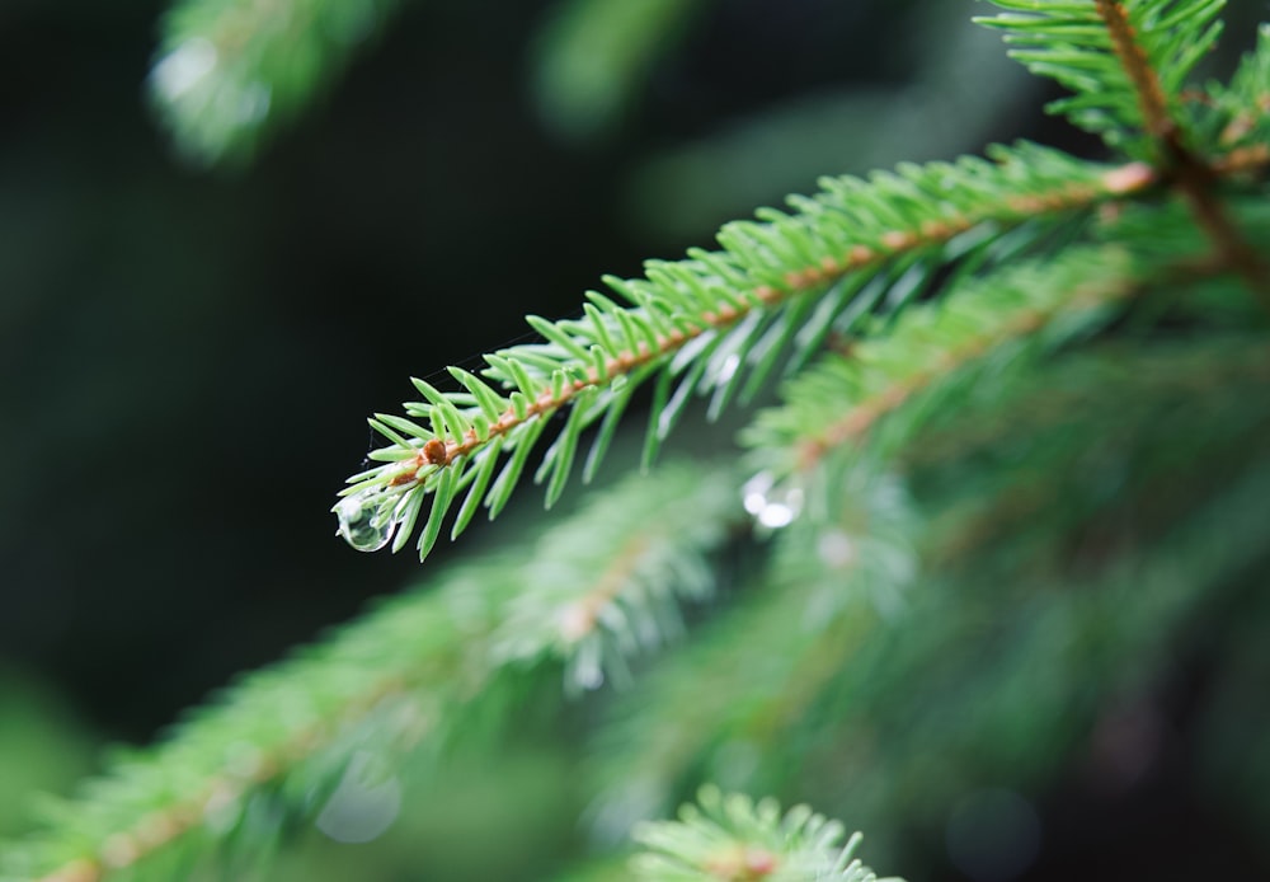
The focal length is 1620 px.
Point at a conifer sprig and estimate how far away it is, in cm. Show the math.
Pixel: (704, 328)
Endpoints: (335, 506), (1148, 169)
Span in pixels = √((1148 - 335)² + (506 - 169)²) = 880 px
Physical span ≈ 9.0 cm
Depth = focal length × physical span / span in pixels = 1620 × 9.0 / 880 = 16.6 cm
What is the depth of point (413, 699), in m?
0.208
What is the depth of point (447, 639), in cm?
21.1
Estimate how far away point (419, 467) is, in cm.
14.6
